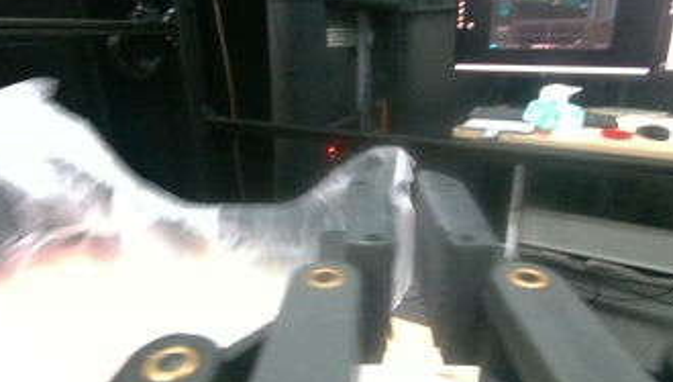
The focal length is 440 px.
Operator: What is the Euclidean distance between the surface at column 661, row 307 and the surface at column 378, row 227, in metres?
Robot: 1.89
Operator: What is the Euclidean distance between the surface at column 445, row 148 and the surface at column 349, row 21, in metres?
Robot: 0.99
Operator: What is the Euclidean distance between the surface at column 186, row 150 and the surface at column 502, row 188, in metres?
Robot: 1.14
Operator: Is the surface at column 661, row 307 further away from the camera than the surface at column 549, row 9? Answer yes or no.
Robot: yes
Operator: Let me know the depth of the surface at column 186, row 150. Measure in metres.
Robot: 1.50
